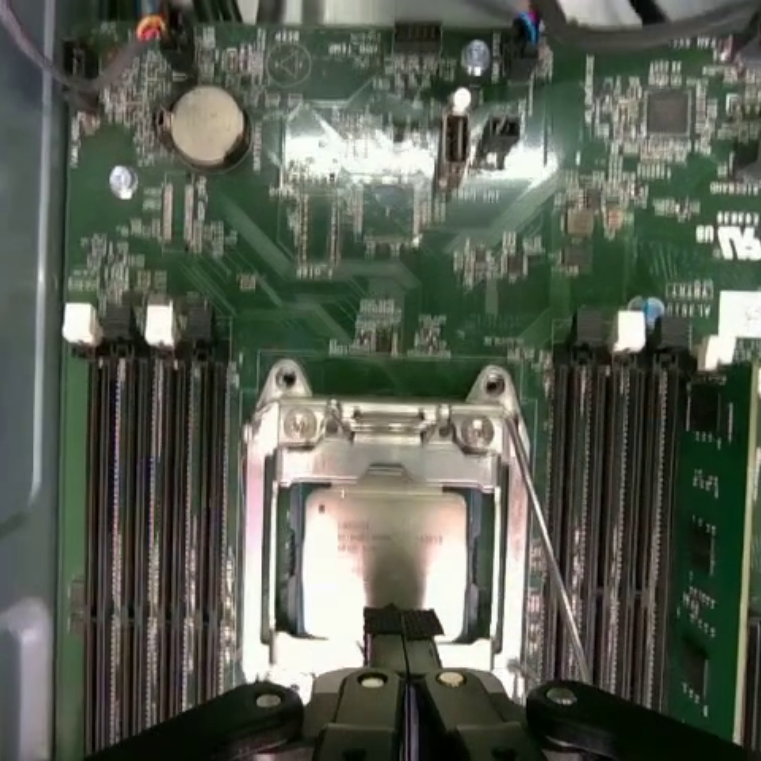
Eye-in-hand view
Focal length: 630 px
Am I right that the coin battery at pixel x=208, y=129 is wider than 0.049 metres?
No.
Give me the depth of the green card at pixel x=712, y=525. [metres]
Looks like 0.147 metres.
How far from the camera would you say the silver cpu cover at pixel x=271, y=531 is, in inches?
6.7 inches, roughly.
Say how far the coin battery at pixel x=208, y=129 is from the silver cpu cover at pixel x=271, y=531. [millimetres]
108 millimetres or so.
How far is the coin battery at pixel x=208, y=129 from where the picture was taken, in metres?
0.164 metres.
